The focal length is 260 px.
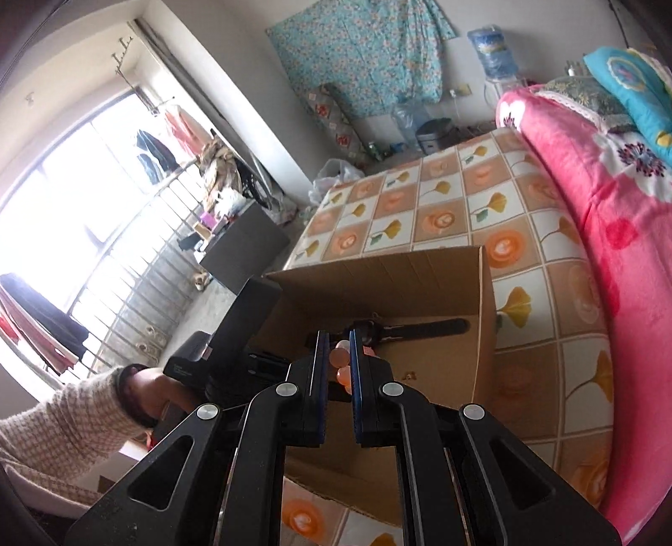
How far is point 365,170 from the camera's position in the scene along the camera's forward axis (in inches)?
75.22

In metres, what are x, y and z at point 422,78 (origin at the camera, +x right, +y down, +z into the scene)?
(0.615, -1.418, 1.416)

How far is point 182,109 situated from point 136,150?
591mm

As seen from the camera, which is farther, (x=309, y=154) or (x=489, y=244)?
(x=309, y=154)

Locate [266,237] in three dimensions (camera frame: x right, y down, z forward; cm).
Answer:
(-46.2, -23.6, 169.0)

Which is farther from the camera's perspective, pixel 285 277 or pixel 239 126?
pixel 239 126

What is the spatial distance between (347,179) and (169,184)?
5.955 feet

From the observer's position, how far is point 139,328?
183.5 centimetres

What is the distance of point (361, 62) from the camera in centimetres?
145.5

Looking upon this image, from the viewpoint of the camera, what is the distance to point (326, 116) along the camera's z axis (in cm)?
171.8

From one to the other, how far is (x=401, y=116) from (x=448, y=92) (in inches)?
16.69

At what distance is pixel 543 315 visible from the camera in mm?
197

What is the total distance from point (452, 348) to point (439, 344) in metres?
0.016

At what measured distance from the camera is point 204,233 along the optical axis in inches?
62.62

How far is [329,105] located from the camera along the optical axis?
5.472 ft

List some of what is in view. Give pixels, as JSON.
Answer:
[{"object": "pink bracelet", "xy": [342, 365]}]

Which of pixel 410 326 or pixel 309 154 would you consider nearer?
pixel 410 326

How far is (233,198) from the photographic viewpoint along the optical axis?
1.660m
